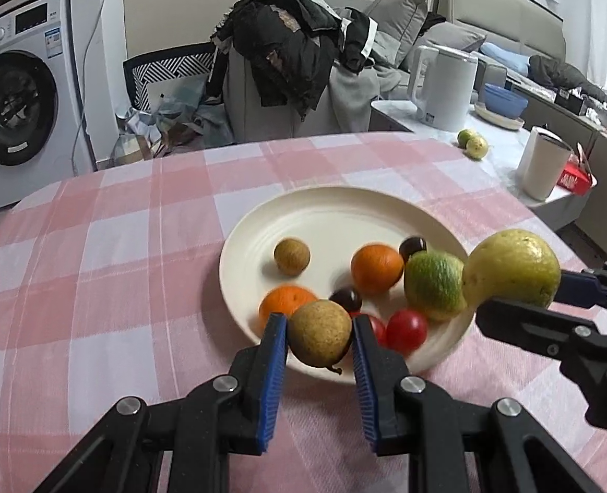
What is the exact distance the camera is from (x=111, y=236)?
321mm

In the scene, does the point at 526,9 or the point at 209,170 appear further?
the point at 526,9

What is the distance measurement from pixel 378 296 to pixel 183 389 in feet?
0.581

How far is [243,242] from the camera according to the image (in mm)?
293

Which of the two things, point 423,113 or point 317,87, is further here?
point 317,87

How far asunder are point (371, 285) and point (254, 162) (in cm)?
27.2

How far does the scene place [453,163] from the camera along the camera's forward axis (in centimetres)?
49.1

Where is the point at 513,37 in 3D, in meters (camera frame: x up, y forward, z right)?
(2.194, 2.283, 2.175)

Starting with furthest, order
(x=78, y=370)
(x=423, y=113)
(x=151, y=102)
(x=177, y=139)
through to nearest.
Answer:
(x=151, y=102) > (x=177, y=139) > (x=423, y=113) > (x=78, y=370)

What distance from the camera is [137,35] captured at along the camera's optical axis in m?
1.517

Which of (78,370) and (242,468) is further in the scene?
(78,370)

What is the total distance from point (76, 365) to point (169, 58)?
79.84 inches

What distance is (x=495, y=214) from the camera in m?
0.385

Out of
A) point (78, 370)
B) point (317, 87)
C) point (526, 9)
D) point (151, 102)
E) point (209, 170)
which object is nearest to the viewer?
point (78, 370)

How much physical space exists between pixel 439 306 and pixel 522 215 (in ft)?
0.938

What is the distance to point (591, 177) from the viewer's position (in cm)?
63.7

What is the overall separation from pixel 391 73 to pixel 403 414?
1.640 meters

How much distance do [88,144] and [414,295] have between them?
1.485m

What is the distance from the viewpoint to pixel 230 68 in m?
1.319

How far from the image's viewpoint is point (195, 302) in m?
0.265

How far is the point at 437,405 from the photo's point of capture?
0.069 meters

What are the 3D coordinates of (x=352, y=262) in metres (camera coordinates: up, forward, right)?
(-0.013, 0.273, 0.042)

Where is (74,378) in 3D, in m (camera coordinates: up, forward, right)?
(-0.107, 0.195, -0.187)
